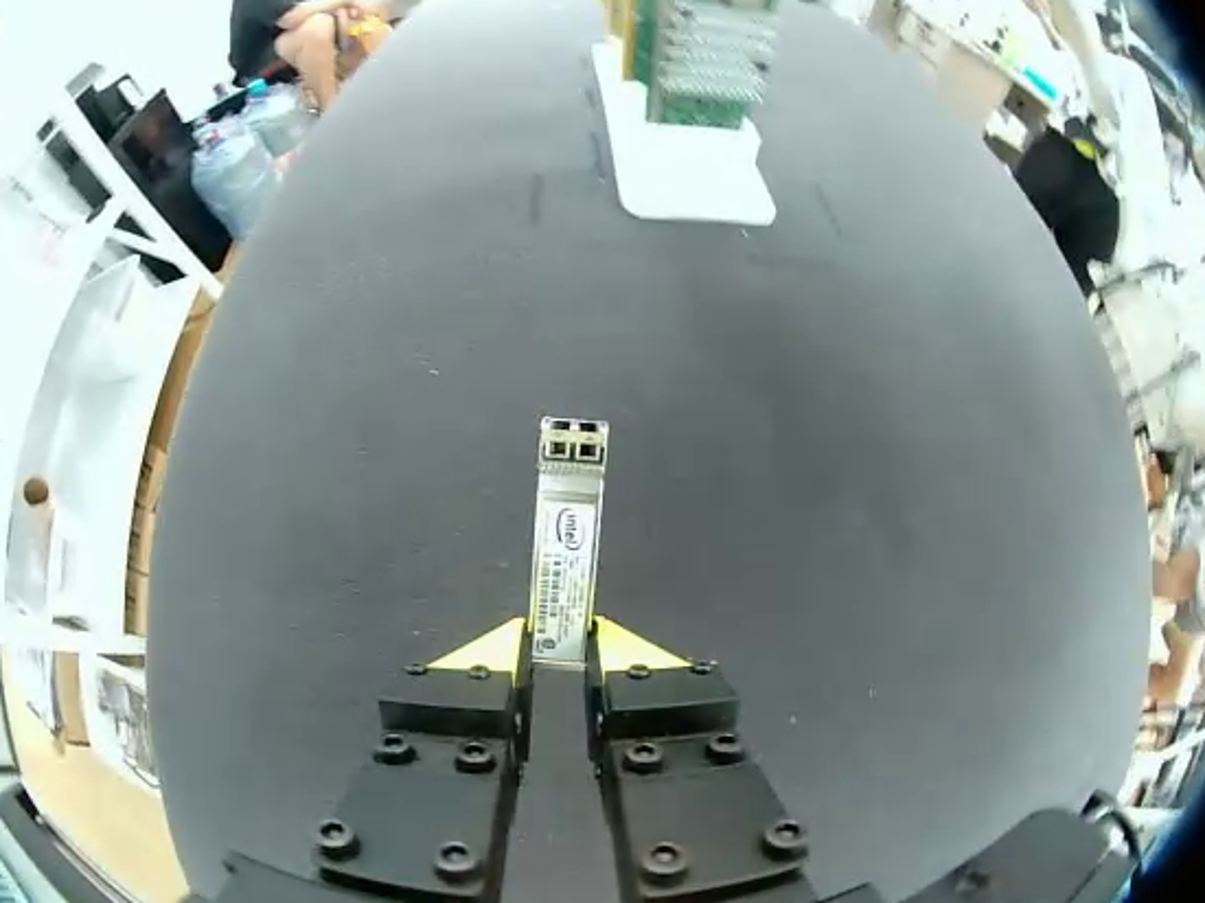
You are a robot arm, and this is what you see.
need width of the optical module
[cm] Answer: 1.4 cm
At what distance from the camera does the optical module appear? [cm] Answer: 9.7 cm
